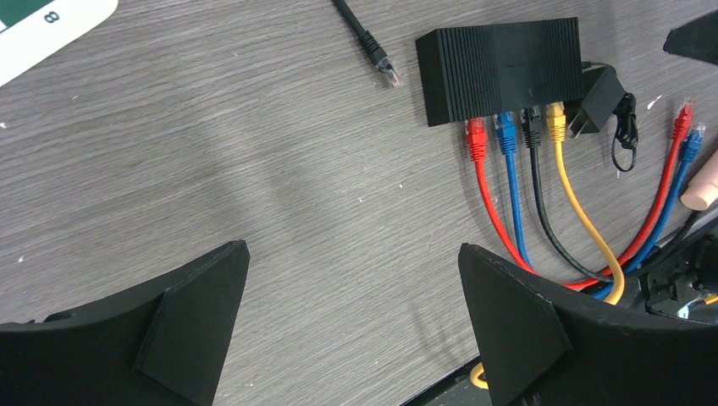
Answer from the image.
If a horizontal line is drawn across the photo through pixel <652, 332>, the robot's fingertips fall above it.
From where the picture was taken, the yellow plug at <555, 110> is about 31.1cm away.
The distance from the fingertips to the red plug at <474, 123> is 18.1cm.
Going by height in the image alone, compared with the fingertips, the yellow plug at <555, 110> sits higher.
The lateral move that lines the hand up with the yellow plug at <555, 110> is 17.1cm right.
